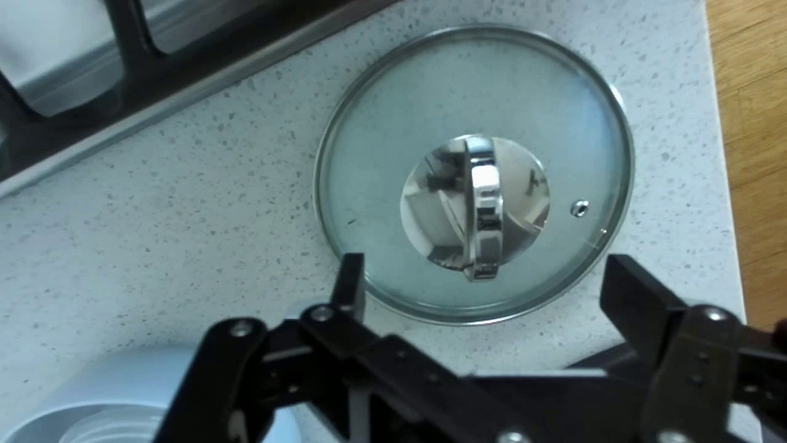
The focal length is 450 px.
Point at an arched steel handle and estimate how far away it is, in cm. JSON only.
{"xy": [485, 203], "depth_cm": 19.7}
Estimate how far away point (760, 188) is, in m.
1.215
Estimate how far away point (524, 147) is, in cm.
24.6
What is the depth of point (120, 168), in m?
0.244
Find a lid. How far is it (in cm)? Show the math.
Location: (442, 191)
Opposite edges: (369, 68), (579, 278)
Span in the image = sqrt((579 - 369)^2 + (278 - 68)^2) = 297 px
Actual span ≈ 17.3 cm
Depth = focal length * actual span / span in the image = 450 * 17.3 / 297 = 26.2 cm
